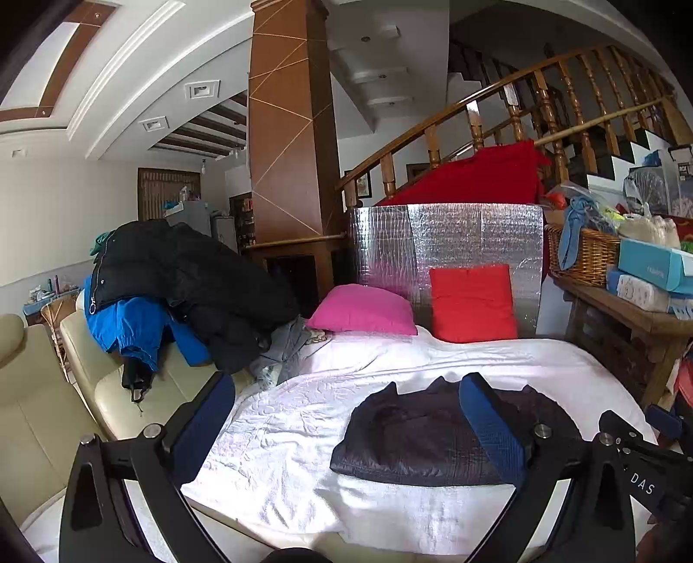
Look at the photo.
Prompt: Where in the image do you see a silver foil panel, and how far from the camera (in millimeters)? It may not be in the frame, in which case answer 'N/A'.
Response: (446, 243), 1176mm

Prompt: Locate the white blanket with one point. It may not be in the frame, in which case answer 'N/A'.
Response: (286, 433)

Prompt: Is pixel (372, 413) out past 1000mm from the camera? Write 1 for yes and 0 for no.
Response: 0

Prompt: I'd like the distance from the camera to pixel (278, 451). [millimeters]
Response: 473mm

